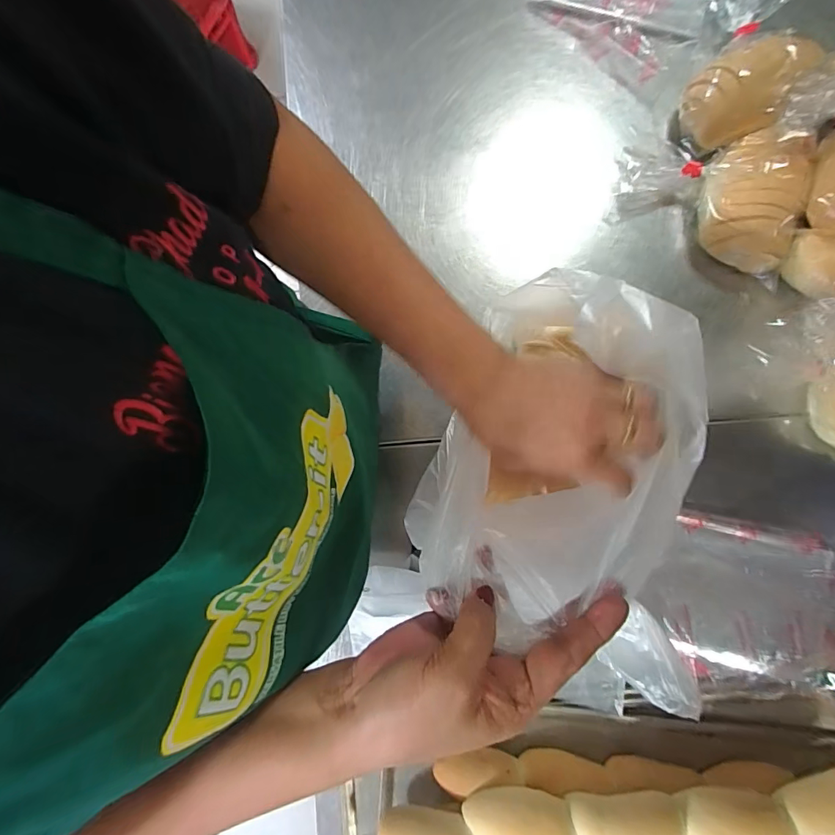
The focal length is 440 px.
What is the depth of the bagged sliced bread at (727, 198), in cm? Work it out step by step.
Endpoints: (616, 193), (811, 193)
Real size ~ 19.5 cm
Size in pixels = 811 - 616 = 195 px
Distance = focal length * real size / size in pixels = 440 * 19.5 / 195 = 44.0 cm
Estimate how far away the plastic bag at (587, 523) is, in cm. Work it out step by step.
Endpoints: (650, 293), (501, 649)
Real size ~ 24.9 cm
Size in pixels = sqrt((650 - 501)**2 + (649 - 293)**2) = 386 px
Distance = focal length * real size / size in pixels = 440 * 24.9 / 386 = 28.4 cm
